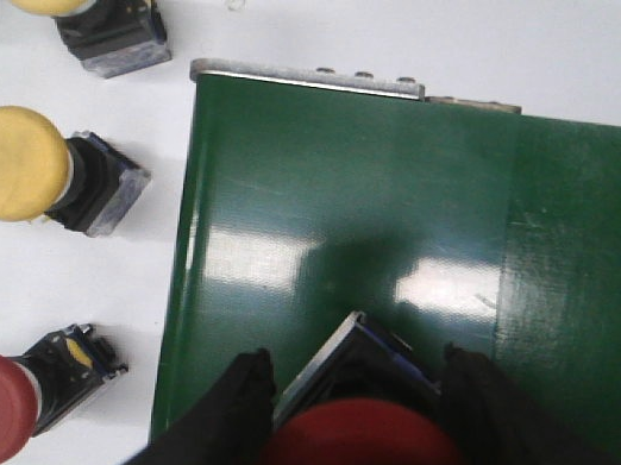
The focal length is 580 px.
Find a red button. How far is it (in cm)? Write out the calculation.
Location: (4, 391)
Opposite edges: (5, 358), (5, 460)
Size in the image = 460 - 358 = 102 px
True size ≈ 3.3 cm
Depth = focal length × true size / size in the image = 580 × 3.3 / 102 = 18.8 cm
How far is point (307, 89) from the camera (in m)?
0.196
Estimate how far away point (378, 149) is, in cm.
19.7
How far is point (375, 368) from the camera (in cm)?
14.8
